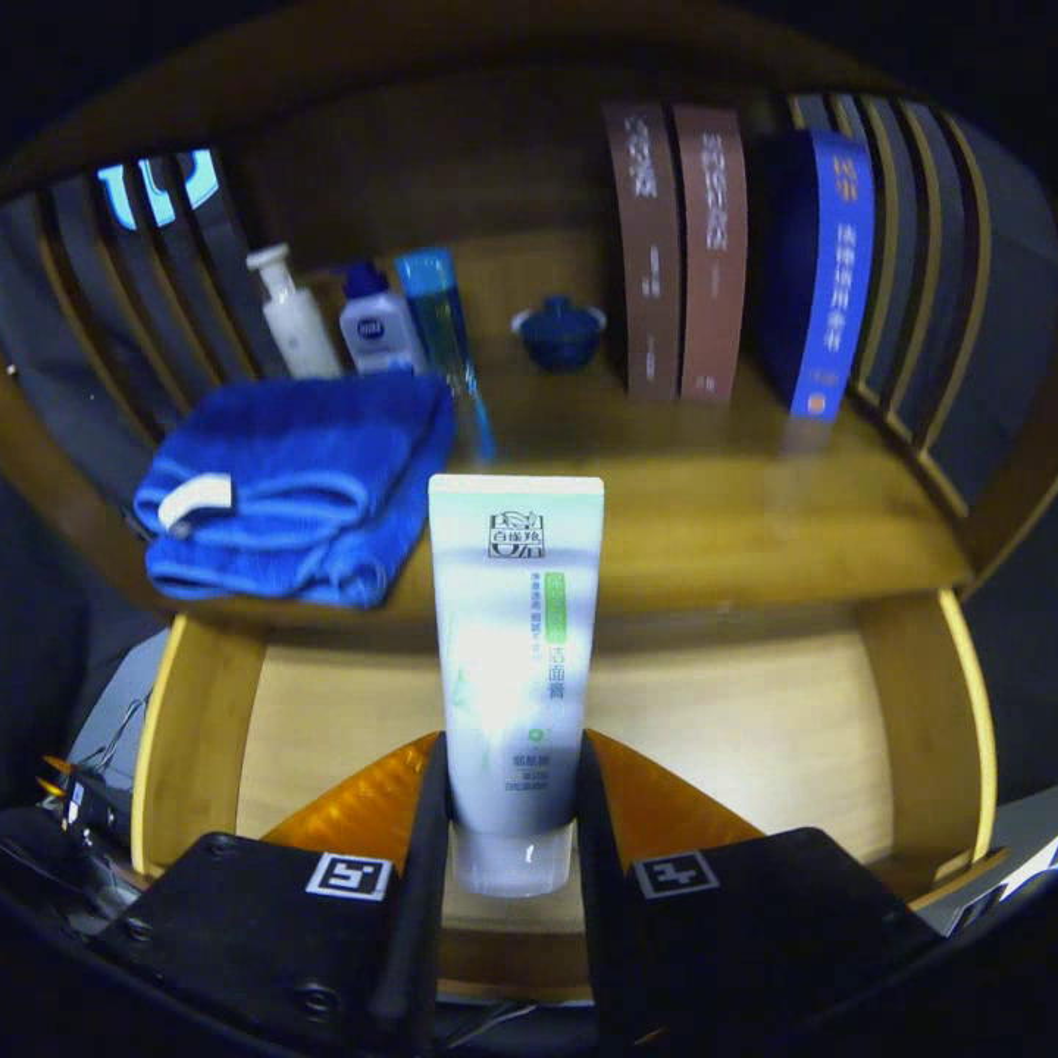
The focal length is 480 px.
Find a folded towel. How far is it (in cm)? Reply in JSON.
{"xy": [293, 485], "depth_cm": 22.6}
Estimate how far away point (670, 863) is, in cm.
6.3
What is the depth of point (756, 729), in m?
0.274
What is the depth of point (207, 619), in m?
0.297
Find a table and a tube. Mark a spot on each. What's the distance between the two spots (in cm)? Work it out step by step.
Table: at (741, 515), depth ≈ 24.5 cm
Tube: at (515, 647), depth ≈ 11.2 cm
Gap in the image plane ≈ 13.4 cm
Depth gap = 24.5 - 11.2 = 13.3 cm
Distance = √(gap in the image plane² + depth gap²) = √(13.4² + 13.3²) = 18.9 cm
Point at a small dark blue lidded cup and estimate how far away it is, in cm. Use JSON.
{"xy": [560, 332], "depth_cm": 32.5}
